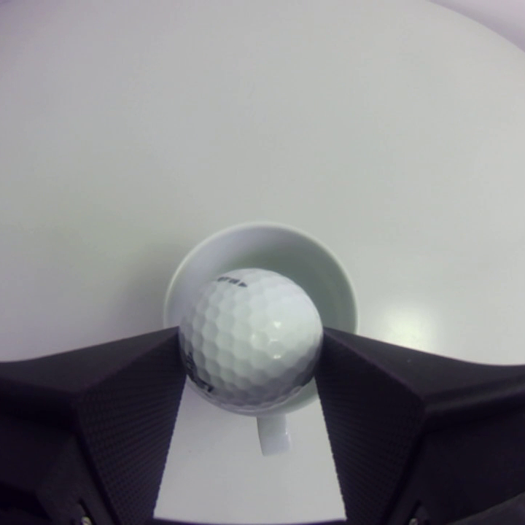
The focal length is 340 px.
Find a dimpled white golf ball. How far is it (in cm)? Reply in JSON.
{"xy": [249, 325], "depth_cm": 11.2}
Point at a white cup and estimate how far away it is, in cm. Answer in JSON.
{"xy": [256, 245], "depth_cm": 15.1}
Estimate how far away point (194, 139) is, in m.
0.275
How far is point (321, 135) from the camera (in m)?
0.276
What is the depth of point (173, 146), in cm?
27.4
